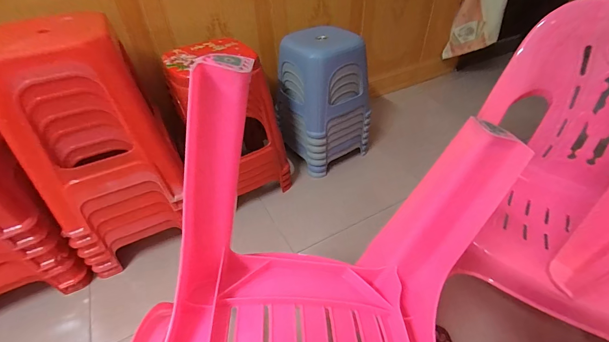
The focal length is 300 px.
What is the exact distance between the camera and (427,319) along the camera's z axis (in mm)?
441

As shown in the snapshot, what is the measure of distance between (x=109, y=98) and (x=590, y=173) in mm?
1150

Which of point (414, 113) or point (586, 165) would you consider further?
point (414, 113)

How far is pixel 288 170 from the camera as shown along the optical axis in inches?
45.43

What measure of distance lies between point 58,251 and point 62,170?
0.895ft

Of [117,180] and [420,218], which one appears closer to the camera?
[420,218]

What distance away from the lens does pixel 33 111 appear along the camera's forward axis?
0.652m

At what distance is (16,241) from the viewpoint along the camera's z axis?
75.0 centimetres

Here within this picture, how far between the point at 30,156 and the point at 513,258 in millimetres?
1050

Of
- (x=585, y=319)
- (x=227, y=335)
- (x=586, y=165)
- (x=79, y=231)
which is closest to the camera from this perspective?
(x=227, y=335)

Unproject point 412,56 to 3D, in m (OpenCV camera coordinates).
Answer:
(0.599, -0.637, 1.693)

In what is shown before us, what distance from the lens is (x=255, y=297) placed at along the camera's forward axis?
41.4 centimetres

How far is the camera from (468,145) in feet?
1.244

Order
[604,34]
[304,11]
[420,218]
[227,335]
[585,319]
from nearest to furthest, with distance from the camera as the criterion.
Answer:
[227,335]
[420,218]
[585,319]
[604,34]
[304,11]

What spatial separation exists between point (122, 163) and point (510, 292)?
3.163 feet

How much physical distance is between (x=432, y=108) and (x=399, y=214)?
1.688 metres

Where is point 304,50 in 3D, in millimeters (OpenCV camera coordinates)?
(1, -398, 1003)

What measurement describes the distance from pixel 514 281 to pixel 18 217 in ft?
3.704

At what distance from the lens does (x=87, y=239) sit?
0.848 meters

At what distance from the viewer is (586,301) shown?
1.799ft

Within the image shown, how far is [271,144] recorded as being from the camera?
102.5 centimetres

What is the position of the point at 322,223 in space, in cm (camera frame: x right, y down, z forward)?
(6.3, 18.1, 105.6)

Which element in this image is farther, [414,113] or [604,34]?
[414,113]
